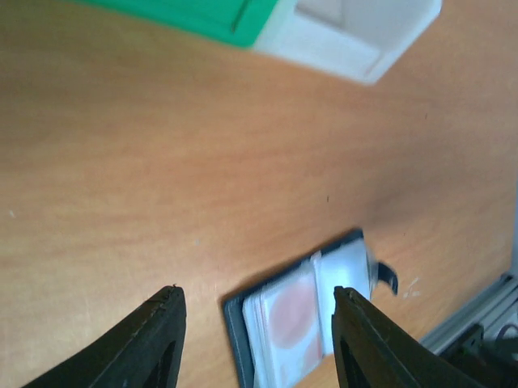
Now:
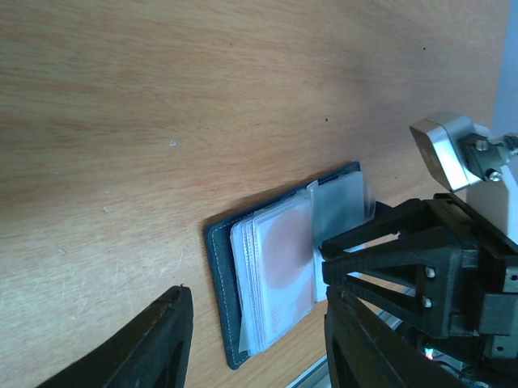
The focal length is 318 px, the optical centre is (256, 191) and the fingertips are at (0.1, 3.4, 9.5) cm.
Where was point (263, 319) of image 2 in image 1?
[273, 374]
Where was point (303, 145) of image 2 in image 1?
[307, 223]
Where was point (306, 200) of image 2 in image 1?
[309, 270]
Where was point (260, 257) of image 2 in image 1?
[268, 324]
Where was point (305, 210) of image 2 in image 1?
[309, 280]
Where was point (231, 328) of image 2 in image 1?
[245, 380]
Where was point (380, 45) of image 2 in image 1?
[379, 125]
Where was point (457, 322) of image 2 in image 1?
out of view
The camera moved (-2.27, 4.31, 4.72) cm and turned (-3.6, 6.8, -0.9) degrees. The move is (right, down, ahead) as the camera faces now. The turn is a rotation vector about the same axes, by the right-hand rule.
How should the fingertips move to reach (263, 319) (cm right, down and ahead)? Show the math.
Same point in image 1: (273, 374)
Lens distortion: small
With the camera's turn undone = (273, 374) rotated by (3.6, -6.8, 0.9) degrees = (233, 348)
Parallax in x = 233 − 263 = -30 px
Pixels from centre = 233 − 256 = -23 px
Depth = (focal length × move right − pixels from centre × move ahead) ÷ parallax = (318 × (-2.27) − (-23) × 4.72) ÷ (-30) = (-721.86 − (-108.56)) ÷ (-30) = -613.3 ÷ (-30) = 20.4 cm
Right of the camera = (x − centre x) × depth ÷ focal length = (263 − 256) × 20.4 ÷ 318 = 0.4 cm
Down from the camera = (y − centre y) × depth ÷ focal length = (319 − 191) × 20.4 ÷ 318 = 8.2 cm
Offset = (right, down, depth) − fingertips = (0.4, 8.2, 20.4) − (0.1, 3.4, 9.5) = (0.3, 4.8, 10.9) cm
Between the fingers? no
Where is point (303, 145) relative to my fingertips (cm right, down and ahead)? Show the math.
Same point in image 1: (307, 223)
Lens distortion: small
With the camera's turn undone = (307, 223) rotated by (3.6, -6.8, 0.9) degrees = (268, 203)
Parallax in y = 203 − 145 = 58 px
Pixels from centre = 203 − 191 = 12 px
Depth = (focal length × move down − pixels from centre × move ahead) ÷ parallax = (318 × 4.31 − 12 × 4.72) ÷ 58 = (1370.58 − 56.64) ÷ 58 = 1313.94 ÷ 58 = 22.7 cm
Right of the camera = (x − centre x) × depth ÷ focal length = (303 − 256) × 22.7 ÷ 318 = 3.4 cm
Down from the camera = (y − centre y) × depth ÷ focal length = (145 − 191) × 22.7 ÷ 318 = -3.3 cm
Offset = (right, down, depth) − fingertips = (3.4, -3.3, 22.7) − (0.1, 3.4, 9.5) = (3.3, -6.7, 13.2) cm
Between the fingers? no
